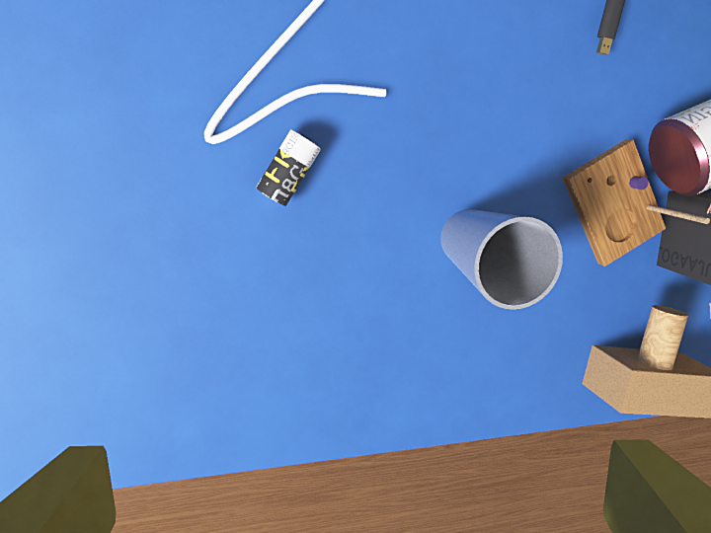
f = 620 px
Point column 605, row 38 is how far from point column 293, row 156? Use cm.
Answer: around 26.6 cm
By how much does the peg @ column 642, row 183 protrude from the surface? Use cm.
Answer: around 1.0 cm
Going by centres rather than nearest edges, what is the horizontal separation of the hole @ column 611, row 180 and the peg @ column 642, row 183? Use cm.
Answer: around 2.3 cm
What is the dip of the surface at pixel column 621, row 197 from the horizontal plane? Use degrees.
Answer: around 0°
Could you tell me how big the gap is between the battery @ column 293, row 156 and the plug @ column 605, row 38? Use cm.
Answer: around 23.7 cm
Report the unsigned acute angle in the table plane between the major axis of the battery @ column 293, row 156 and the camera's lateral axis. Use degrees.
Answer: around 57°
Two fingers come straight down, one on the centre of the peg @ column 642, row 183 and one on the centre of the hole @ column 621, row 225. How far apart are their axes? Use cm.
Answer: around 3.8 cm
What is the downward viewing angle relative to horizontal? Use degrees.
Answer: around 71°
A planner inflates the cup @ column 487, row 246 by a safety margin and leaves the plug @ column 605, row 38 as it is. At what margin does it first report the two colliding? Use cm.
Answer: around 15.3 cm
